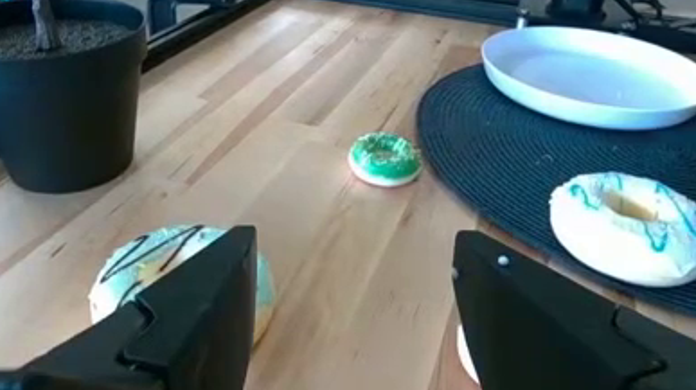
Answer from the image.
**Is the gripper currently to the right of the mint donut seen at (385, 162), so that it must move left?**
no

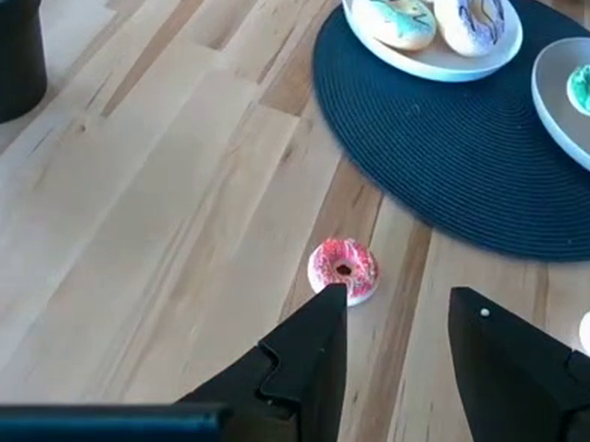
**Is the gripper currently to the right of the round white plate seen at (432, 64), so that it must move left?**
no

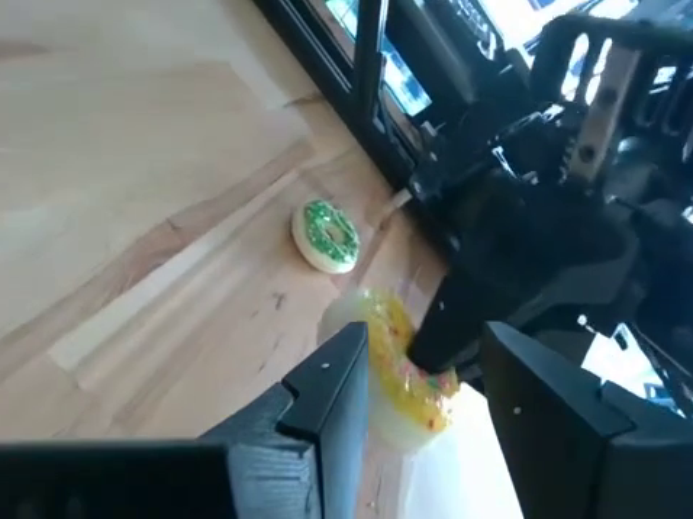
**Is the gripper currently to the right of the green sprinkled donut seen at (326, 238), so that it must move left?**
yes

